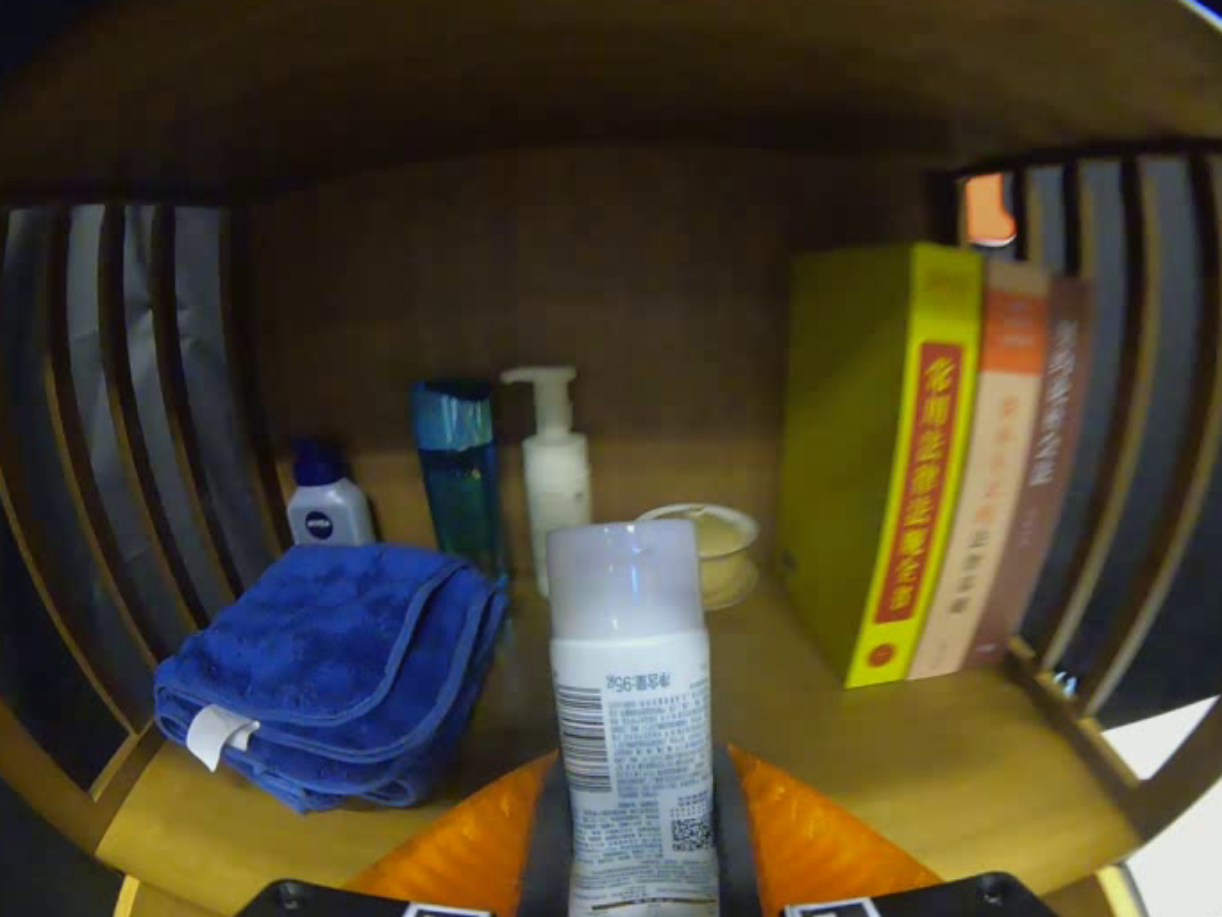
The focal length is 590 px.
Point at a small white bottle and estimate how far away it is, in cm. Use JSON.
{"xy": [326, 503], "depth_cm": 40.6}
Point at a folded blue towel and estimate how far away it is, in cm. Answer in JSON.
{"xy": [331, 676], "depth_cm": 27.2}
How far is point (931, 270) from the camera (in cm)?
24.1
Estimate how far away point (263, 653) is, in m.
0.28
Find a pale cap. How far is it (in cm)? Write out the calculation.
Position in the image: (626, 581)
Opposite edges: (549, 585), (698, 574)
Span in the image = √((698 − 549)² + (585 − 574)²) = 149 px
Real span ≈ 3.0 cm
Distance from the camera = focal length × real span / span in the image = 590 × 3.0 / 149 = 11.9 cm
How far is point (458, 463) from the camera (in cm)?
39.6
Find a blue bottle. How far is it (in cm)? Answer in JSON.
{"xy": [456, 471], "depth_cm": 39.9}
